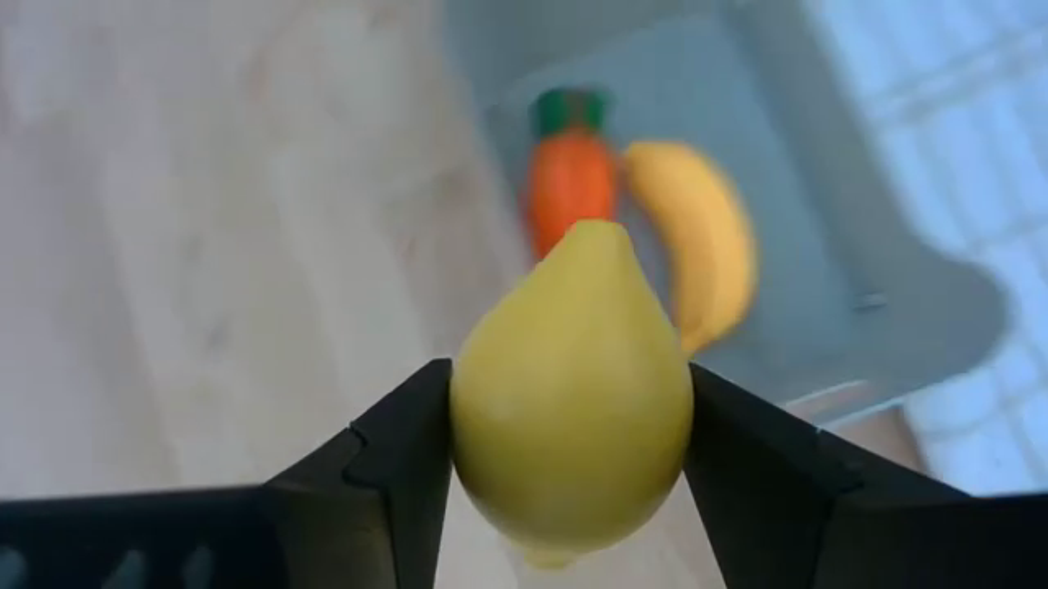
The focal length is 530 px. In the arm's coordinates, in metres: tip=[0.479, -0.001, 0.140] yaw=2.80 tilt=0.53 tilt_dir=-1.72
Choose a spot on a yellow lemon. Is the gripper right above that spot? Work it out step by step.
Yellow lemon: at (570, 401)
Going straight down, the gripper lands at: (577, 392)
Error right in the image ≈ 0.000 m
Error up in the image ≈ -0.001 m
Image right, in the arm's axes = (cos(yaw), sin(yaw)) = (cos(2.80), sin(2.80)) = (-0.942, 0.335)
Image up, in the arm's axes = (-sin(yaw), cos(yaw)) = (-0.335, -0.942)
Move = error right * image right + error up * image up = 0.000 * (-0.942, 0.335) + (-0.001) * (-0.335, -0.942) = (0.000, 0.001) m
Goal = tip + move = (0.479, -0.001) + (0.000, 0.001) = (0.479, 0.000) m
Distance to move = sqrt(0.000^2 + 0.001^2) = 0.001 m
Lined up (within 0.02 m)? 0.001 < 0.02, so yes
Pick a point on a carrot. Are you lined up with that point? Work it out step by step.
Carrot: at (570, 185)
Going straight down, the gripper lands at: (577, 392)
Error right in the image ≈ -0.003 m
Error up in the image ≈ 0.084 m
Image right, in the arm's axes = (cos(yaw), sin(yaw)) = (cos(2.80), sin(2.80)) = (-0.942, 0.335)
Image up, in the arm's axes = (-sin(yaw), cos(yaw)) = (-0.335, -0.942)
Move = error right * image right + error up * image up = -0.003 * (-0.942, 0.335) + 0.084 * (-0.335, -0.942) = (-0.025, -0.080) m
Goal = tip + move = (0.479, -0.001) + (-0.025, -0.080) = (0.454, -0.081) m
Distance to move = sqrt((-0.025)^2 + (-0.080)^2) = 0.084 m
Lined up (within 0.02 m)? 0.084 >= 0.02, so no
